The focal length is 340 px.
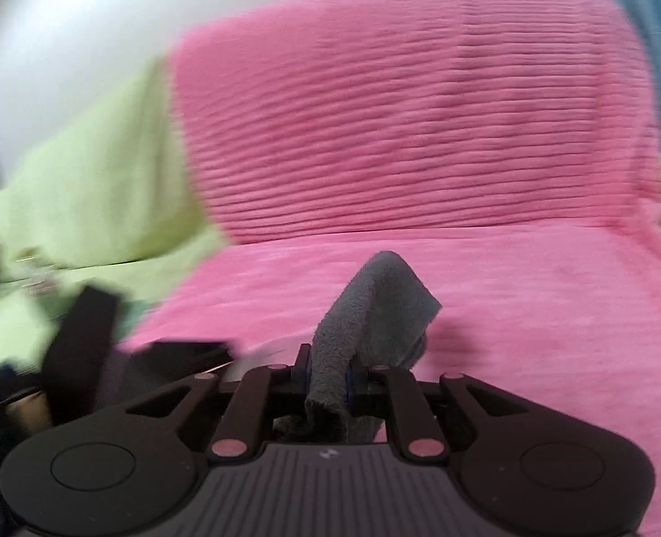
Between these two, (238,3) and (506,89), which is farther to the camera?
(238,3)

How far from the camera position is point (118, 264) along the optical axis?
76.7 cm

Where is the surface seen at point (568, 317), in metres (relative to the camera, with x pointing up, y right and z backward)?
(-0.052, 0.257, -0.292)

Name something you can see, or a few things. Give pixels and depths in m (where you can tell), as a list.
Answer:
- grey cloth (371,316)
- yellow-green cover (87,185): 0.692 m

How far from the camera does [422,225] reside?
0.514 m

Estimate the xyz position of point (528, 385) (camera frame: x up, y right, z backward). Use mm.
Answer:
(-99, 169, -237)

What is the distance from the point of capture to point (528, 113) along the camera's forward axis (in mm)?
400

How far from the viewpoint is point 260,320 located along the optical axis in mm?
400

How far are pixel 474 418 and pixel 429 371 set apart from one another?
23.5 centimetres

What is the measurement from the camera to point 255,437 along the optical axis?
60 millimetres

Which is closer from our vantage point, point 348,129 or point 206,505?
point 206,505

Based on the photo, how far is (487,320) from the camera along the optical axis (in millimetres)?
324

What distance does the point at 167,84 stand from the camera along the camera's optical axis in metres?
0.502

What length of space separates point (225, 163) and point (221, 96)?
0.394 ft

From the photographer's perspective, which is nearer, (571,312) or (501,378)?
(501,378)

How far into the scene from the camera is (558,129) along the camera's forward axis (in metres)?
0.398

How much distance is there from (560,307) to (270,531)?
1.248 feet

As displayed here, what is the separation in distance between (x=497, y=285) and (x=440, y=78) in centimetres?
29.9
